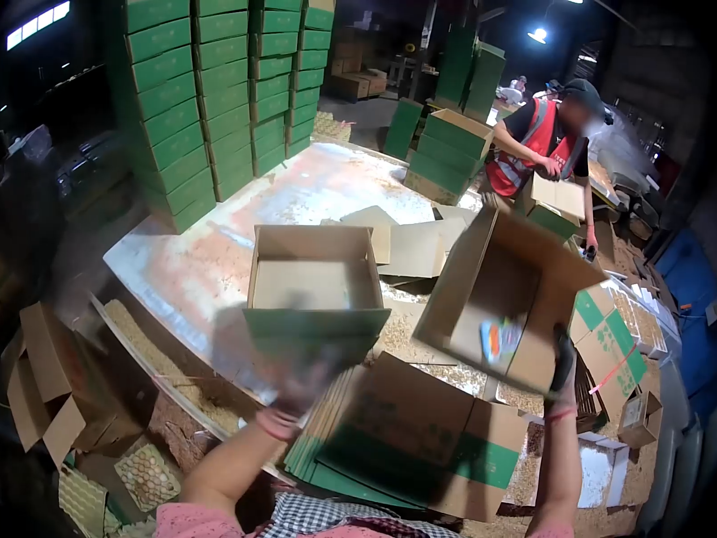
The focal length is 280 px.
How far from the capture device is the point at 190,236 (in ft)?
2.709

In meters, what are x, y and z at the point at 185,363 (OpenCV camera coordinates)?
(-0.524, 0.294, 0.685)

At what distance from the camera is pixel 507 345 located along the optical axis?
0.364m

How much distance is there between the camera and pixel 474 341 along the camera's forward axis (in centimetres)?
36.8

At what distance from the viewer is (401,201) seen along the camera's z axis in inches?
43.81

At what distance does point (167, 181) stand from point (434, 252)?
849 mm

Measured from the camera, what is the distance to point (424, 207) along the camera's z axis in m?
1.111

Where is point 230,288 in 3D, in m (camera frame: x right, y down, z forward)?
(-0.362, 0.058, 0.723)

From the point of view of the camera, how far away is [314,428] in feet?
1.626

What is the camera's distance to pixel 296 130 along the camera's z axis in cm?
111.2

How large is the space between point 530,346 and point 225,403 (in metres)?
0.743

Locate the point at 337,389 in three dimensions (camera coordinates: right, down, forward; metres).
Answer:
(-0.043, 0.257, 0.545)

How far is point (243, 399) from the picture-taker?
66.6 cm

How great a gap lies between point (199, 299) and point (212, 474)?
0.545 metres

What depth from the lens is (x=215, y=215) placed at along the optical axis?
90.1cm

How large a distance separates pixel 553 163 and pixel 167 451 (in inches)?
85.81

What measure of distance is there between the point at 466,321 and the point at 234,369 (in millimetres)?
520

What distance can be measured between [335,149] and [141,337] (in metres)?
1.227
